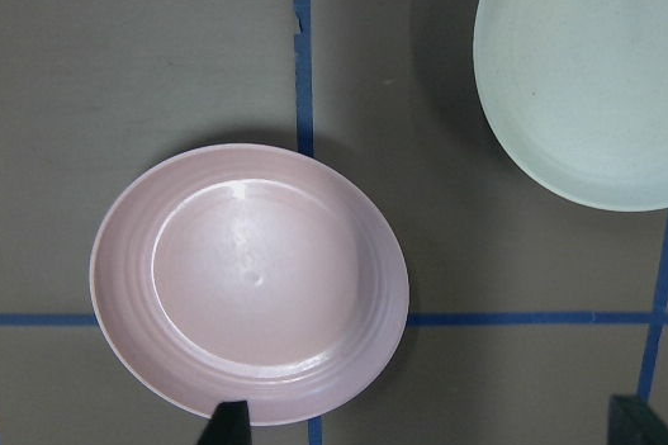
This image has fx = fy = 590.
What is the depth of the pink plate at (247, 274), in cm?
37.4
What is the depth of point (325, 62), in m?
0.35
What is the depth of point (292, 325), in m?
0.41
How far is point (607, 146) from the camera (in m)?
0.36
